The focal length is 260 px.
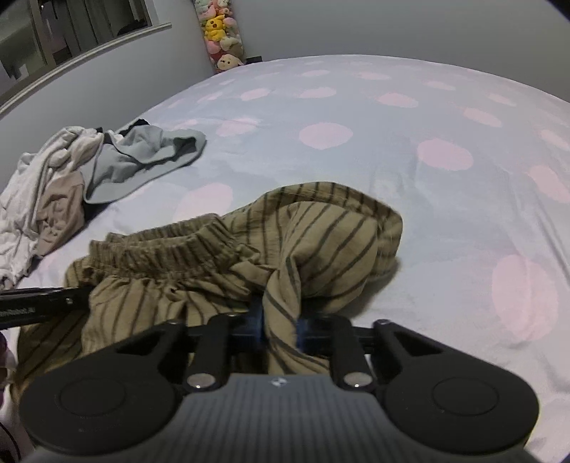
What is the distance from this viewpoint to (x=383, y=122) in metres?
0.32

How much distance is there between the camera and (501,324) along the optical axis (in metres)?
0.12

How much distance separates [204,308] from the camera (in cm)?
14.7

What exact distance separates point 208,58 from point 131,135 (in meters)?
1.83

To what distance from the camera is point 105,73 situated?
1.09 meters

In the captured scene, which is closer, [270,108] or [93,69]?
[270,108]

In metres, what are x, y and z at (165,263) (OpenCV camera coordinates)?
(-0.076, 0.015, 0.157)

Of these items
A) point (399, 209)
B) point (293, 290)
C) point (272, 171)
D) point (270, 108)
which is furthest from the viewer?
point (270, 108)

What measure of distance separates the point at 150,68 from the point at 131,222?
5.752ft

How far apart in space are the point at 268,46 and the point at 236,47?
29.7cm

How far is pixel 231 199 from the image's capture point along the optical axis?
25.9 cm

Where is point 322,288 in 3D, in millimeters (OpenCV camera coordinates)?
(21, 25, 130)

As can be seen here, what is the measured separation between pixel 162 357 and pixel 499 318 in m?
0.19

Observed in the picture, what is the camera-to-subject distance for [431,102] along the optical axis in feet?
1.18

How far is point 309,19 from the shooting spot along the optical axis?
1.20 metres

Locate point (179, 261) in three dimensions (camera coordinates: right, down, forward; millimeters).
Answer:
(-65, 14, 157)

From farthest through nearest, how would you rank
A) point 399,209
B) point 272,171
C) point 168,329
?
point 272,171 > point 399,209 > point 168,329

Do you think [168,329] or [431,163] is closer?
[168,329]

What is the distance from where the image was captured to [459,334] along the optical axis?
12.4 cm

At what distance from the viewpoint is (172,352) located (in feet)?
0.22

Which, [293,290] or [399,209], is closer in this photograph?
[293,290]

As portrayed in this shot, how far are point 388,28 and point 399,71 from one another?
3.105ft

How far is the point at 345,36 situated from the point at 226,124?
136.4cm
